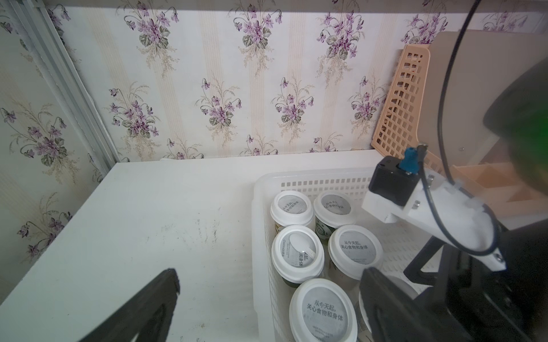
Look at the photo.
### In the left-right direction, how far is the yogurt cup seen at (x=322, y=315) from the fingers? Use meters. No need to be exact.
Around 0.06 m to the right.

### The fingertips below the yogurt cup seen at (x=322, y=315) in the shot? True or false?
False.

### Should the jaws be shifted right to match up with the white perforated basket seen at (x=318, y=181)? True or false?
True

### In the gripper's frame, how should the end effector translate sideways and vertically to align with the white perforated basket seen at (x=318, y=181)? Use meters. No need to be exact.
It's 0.09 m to the right and 0.09 m down in the gripper's frame.

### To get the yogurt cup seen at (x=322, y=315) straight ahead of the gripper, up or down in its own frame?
To aim directly at the yogurt cup seen at (x=322, y=315), the end effector must shift, in its own frame, down.

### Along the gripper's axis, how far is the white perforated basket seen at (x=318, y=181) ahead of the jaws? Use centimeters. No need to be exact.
About 25 cm along the axis.

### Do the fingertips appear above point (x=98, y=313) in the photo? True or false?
True.

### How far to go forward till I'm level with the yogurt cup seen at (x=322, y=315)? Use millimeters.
55 mm along the approach axis.

